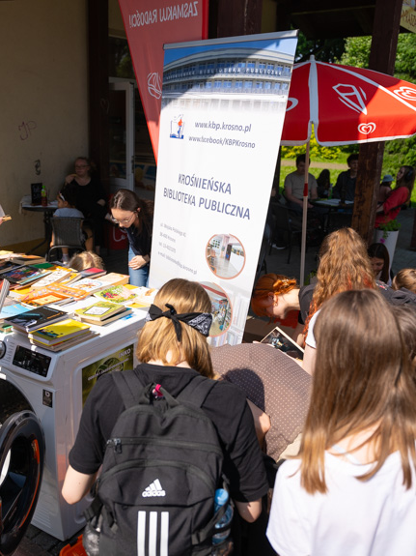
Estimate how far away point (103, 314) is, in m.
2.744
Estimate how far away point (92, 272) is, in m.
3.715
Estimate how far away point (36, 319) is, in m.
2.584
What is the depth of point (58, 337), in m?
2.408
